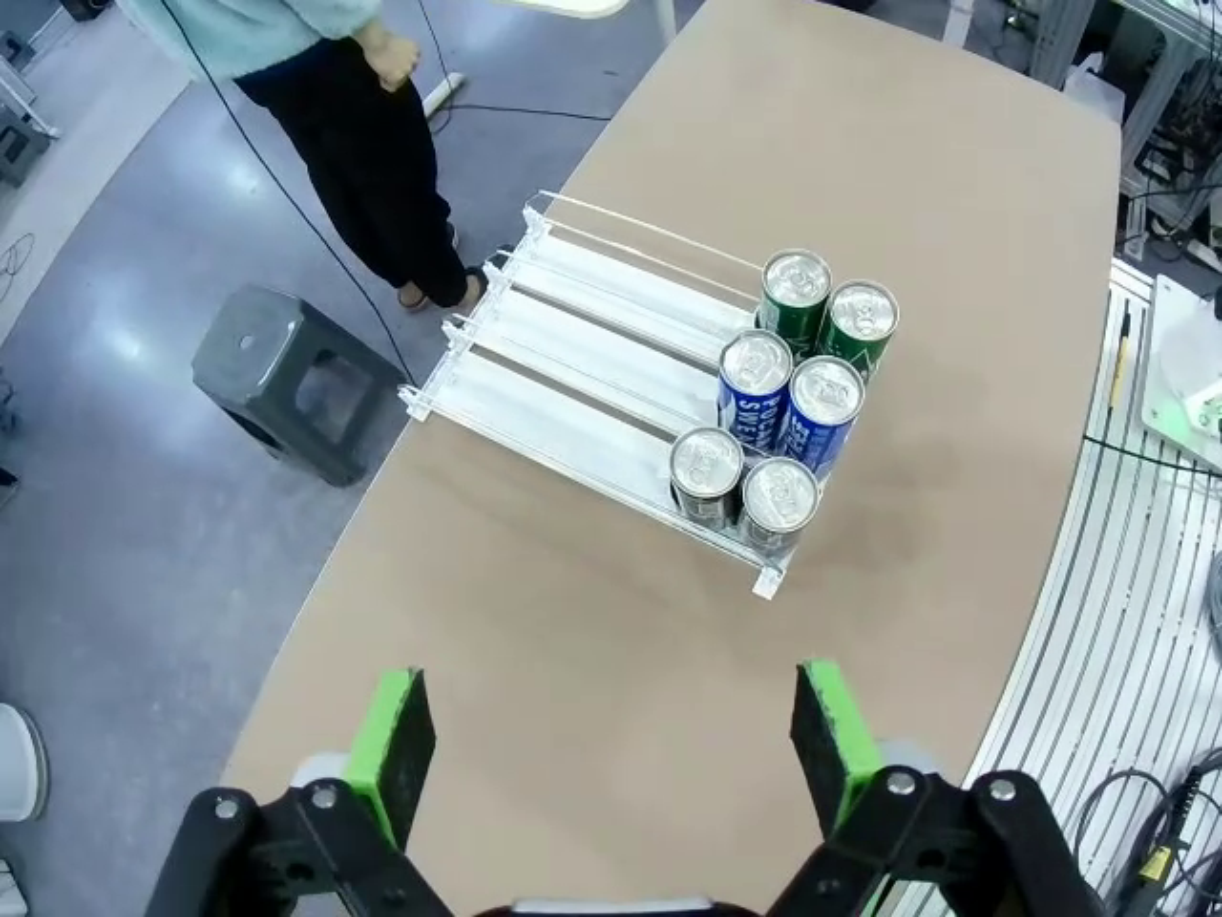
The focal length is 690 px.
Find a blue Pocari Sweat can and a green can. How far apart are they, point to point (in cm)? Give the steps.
Blue Pocari Sweat can: at (757, 362), depth ~ 46.7 cm
Green can: at (863, 314), depth ~ 46.7 cm
Gap across the image ~ 8.9 cm
Depth gap = 46.7 - 46.7 = 0.0 cm
Total distance = sqrt(gap across the image**2 + depth gap**2) = sqrt(8.9**2 + 0.0**2) = 8.9 cm
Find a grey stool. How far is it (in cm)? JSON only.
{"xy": [264, 342], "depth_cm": 130.3}
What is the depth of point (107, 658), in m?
1.548
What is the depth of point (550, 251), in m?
0.680
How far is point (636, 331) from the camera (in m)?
0.638
